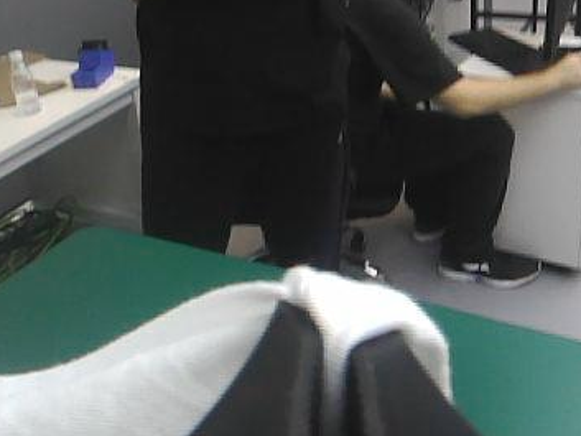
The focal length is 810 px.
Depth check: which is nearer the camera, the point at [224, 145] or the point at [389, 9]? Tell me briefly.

The point at [224, 145].

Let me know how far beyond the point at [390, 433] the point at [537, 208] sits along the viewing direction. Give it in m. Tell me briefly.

That's about 2.10 metres.

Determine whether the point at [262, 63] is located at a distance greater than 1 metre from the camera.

Yep

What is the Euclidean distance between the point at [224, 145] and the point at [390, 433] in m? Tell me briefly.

~1.39 metres

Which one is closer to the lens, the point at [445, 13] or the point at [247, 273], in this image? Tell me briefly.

That would be the point at [247, 273].

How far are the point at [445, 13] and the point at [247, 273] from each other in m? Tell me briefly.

Somewhere around 2.20 metres.

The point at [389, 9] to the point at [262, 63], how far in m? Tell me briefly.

It comes to 0.50 metres.

